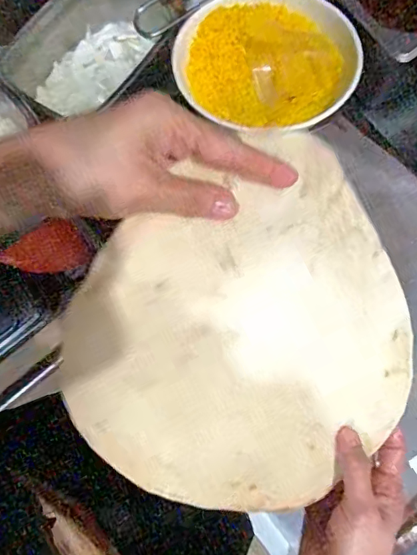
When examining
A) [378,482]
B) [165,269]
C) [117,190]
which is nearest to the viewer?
[117,190]

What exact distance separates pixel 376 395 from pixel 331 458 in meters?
0.061

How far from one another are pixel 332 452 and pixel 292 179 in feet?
0.684

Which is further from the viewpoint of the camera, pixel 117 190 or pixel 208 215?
pixel 208 215

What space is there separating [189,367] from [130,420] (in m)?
0.051

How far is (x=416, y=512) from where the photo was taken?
17.61 inches

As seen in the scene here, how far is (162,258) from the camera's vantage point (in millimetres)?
267

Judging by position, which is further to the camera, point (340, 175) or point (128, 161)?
point (340, 175)

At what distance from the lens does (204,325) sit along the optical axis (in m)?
0.307

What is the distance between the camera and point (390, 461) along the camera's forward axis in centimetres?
36.9

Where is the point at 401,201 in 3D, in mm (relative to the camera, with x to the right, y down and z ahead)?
(211, -82, 529)

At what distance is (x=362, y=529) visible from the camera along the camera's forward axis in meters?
0.335

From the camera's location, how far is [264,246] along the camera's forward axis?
30.2 cm

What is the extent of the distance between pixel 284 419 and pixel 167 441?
0.085 metres

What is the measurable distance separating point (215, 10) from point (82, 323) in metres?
0.367

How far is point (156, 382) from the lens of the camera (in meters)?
0.316

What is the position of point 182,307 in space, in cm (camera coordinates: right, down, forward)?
(-1.5, 1.8, 29.0)

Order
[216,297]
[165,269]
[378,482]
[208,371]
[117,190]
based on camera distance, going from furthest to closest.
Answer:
1. [378,482]
2. [208,371]
3. [216,297]
4. [165,269]
5. [117,190]

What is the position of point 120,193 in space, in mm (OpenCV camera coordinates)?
(-42, -41, 246)

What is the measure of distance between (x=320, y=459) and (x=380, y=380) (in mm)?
78

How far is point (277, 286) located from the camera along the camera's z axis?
12.72 inches

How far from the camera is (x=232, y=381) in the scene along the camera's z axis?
338 millimetres

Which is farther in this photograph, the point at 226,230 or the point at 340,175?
the point at 340,175
